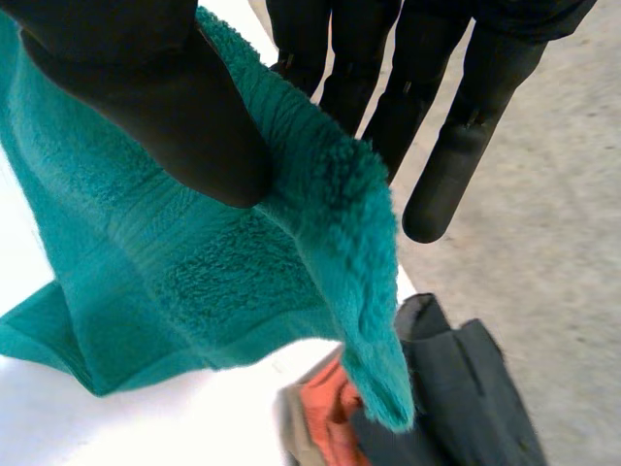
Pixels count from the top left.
Pixel (51, 441) lies at roughly 26.2 cm from the camera.
Measured from the camera, pixel (575, 203) is 55.9 cm away.
The nearer to the camera, of pixel (23, 401) and pixel (535, 206), is pixel (23, 401).
The estimated depth of pixel (500, 336) from the camera is 66.9 cm.
In terms of distance to the camera, between pixel (458, 238) and pixel (571, 101) the larger belongs to pixel (458, 238).
